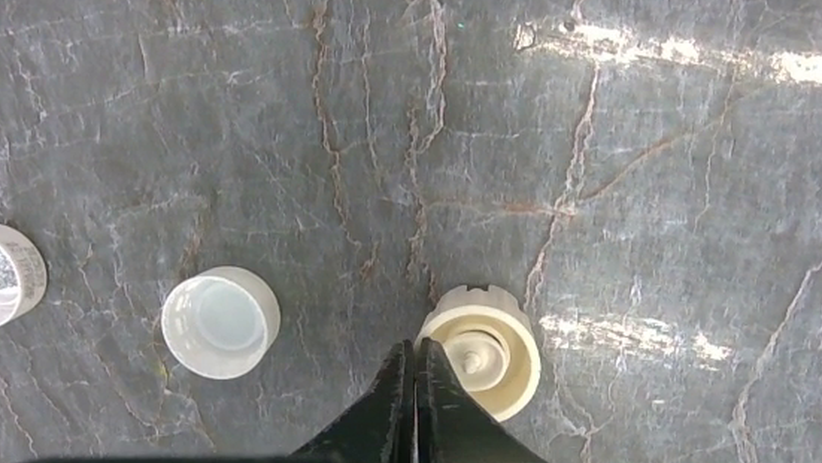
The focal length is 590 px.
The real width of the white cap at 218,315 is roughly 3.2 cm.
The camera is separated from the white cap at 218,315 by 16.7 cm.
